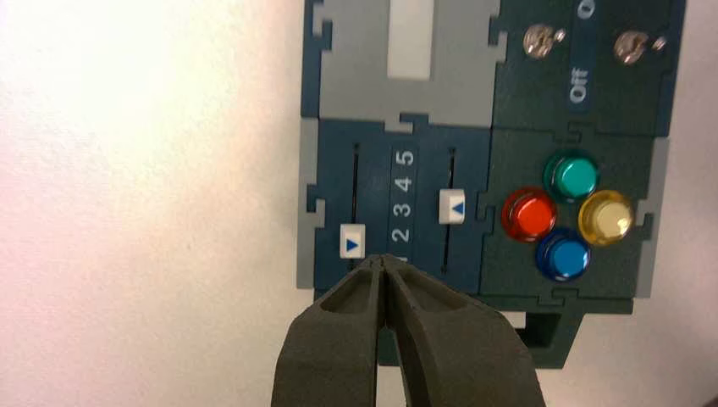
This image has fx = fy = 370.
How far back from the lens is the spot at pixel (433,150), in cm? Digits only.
21.5

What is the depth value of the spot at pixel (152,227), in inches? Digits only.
11.6

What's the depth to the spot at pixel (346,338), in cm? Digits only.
7.7

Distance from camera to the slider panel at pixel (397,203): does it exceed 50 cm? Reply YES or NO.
NO

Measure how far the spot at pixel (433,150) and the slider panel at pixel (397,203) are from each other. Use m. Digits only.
0.038

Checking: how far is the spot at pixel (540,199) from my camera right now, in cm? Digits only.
21.1

